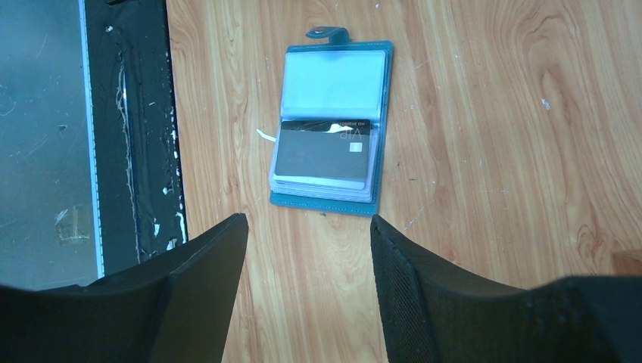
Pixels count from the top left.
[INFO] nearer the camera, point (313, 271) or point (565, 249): Point (565, 249).
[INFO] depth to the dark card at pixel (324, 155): 29.4 cm.
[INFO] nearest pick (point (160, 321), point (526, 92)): Point (160, 321).
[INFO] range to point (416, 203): 28.3 cm.
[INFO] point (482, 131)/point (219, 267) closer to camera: Point (219, 267).
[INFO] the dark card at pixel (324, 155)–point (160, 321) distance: 23.4 cm.
